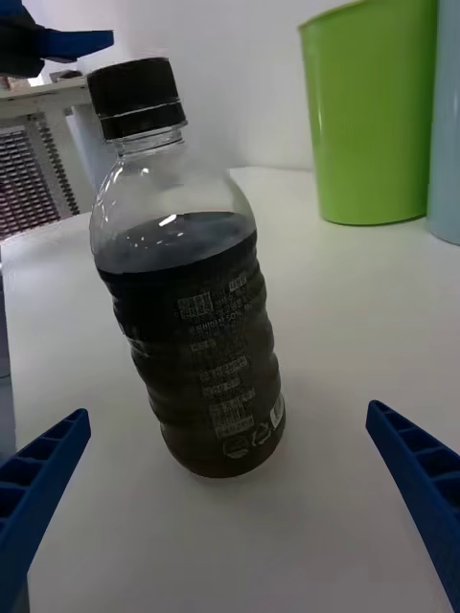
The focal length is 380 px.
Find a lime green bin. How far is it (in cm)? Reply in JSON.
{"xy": [369, 83], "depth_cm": 37.8}
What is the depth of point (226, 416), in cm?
16.8
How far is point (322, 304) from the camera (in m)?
0.318
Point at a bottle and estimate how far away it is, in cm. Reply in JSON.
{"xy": [177, 259], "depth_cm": 13.3}
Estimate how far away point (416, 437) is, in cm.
11.6
